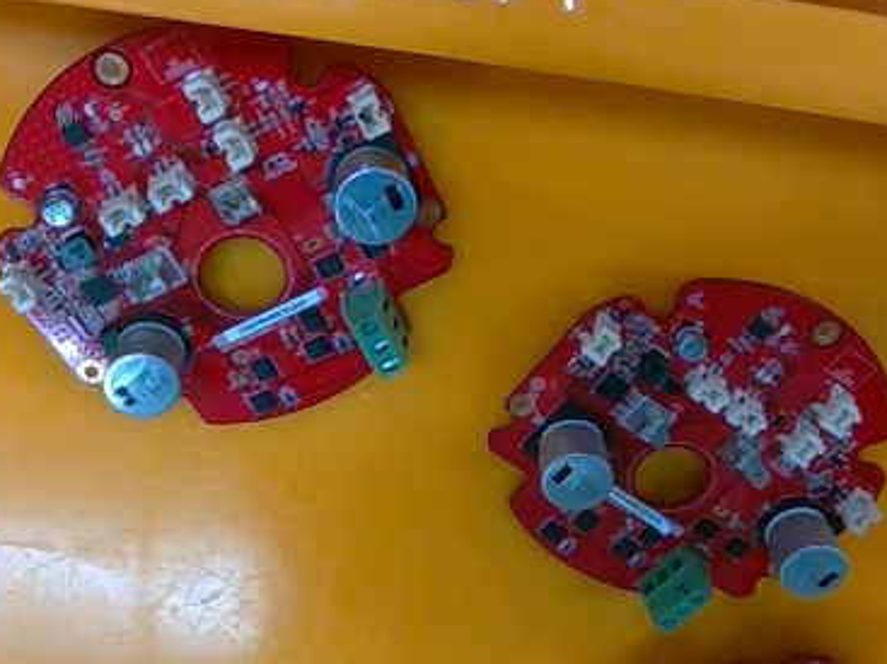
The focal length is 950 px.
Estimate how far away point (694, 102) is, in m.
0.202
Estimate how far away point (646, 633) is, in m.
0.259
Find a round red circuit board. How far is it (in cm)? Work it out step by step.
Location: (748, 382)
Opposite edges: (507, 422), (861, 446)
Apparent span = √((861 − 507)² + (446 − 422)²) = 355 px
True span ≈ 8.3 cm
Depth = focal length × true span / apparent span = 950 × 8.3 / 355 = 22.2 cm
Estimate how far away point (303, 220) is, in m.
0.203
